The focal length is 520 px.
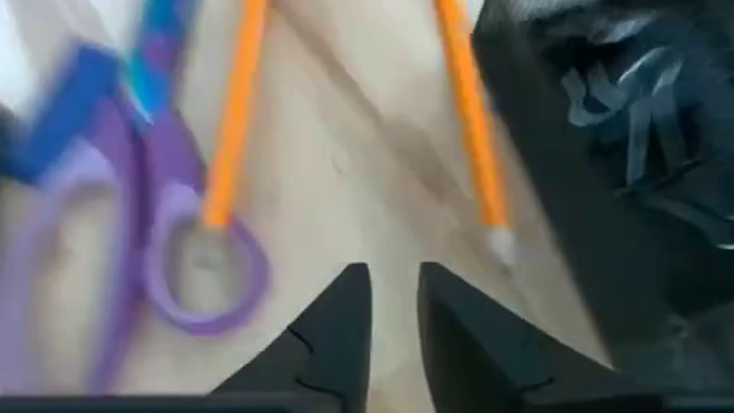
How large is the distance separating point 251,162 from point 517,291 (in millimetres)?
92

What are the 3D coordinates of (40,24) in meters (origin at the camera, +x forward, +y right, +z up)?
(0.179, -0.116, 0.065)

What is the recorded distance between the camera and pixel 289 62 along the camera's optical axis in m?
0.176

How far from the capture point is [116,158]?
15.9cm

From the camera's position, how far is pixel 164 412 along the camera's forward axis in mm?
35

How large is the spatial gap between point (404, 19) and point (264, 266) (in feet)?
0.324

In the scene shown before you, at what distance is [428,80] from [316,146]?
45mm

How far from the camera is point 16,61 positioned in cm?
17.4

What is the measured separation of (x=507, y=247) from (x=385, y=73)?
0.231 ft

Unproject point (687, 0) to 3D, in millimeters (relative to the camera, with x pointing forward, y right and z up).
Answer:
(163, 101, 65)

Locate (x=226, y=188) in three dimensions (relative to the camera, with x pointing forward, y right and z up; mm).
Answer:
(159, -44, 6)

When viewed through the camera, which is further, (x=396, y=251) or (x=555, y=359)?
(x=396, y=251)

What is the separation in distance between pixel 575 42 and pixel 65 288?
0.174 meters

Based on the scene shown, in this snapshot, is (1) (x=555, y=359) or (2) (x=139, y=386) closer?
(1) (x=555, y=359)

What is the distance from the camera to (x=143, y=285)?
0.150 meters

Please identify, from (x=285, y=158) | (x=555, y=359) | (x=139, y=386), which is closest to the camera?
(x=555, y=359)

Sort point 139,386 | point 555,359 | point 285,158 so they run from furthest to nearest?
point 285,158
point 139,386
point 555,359

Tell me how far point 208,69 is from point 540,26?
4.29 inches

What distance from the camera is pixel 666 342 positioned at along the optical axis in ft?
0.479

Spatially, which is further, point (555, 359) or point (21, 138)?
point (21, 138)

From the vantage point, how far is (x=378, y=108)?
0.172m

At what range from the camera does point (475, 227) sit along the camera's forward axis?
16.1 centimetres

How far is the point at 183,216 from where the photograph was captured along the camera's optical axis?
0.157 meters
